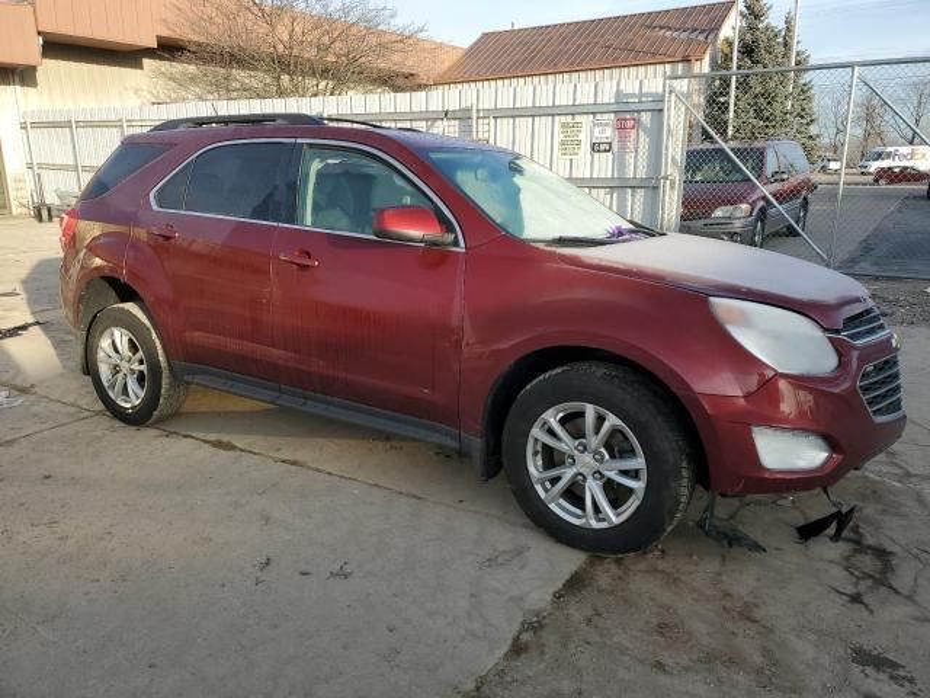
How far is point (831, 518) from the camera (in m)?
3.250
